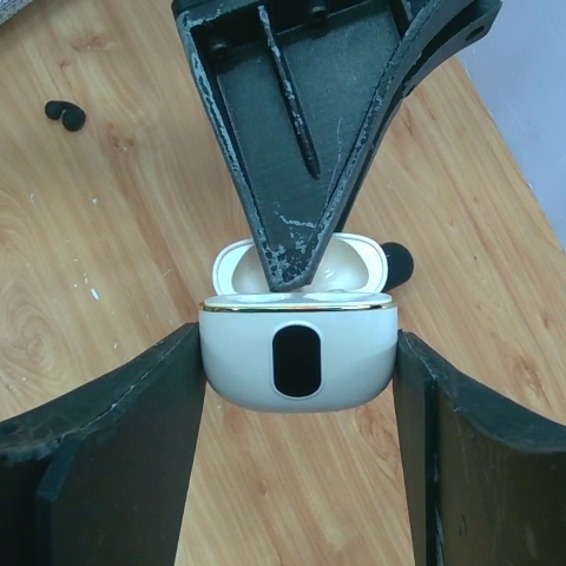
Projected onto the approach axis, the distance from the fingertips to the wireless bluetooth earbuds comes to 24.3 centimetres.
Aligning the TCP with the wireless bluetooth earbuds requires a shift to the left.
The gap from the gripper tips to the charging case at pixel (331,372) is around 2.4 centimetres.
